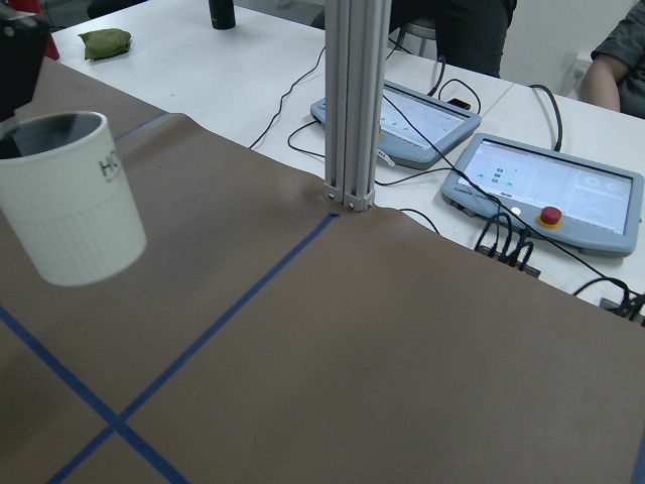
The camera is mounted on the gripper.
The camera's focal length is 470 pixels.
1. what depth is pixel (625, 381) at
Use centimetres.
45.3
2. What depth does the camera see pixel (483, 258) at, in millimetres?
572
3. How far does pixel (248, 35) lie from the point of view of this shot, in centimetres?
133.8
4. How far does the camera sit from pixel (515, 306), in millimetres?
520
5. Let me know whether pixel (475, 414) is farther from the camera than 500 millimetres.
Nope.
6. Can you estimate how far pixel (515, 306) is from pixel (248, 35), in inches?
44.7
